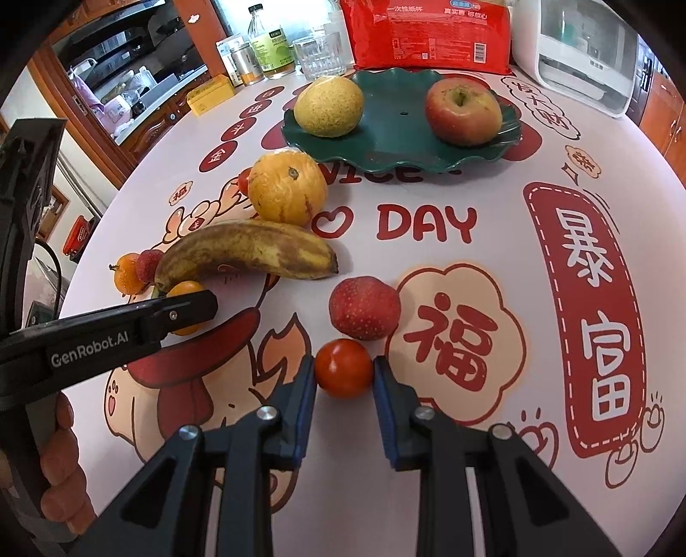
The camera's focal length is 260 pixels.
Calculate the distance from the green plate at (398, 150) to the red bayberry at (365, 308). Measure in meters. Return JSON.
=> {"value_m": 0.156}
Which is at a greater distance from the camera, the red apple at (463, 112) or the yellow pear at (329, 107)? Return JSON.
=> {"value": "yellow pear"}
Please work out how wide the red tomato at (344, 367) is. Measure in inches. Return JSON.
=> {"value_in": 1.0}
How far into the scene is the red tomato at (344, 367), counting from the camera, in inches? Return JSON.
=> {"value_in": 4.3}
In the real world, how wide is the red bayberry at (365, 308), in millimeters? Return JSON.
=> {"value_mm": 34}
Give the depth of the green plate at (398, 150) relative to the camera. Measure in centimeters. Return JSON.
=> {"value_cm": 19.5}
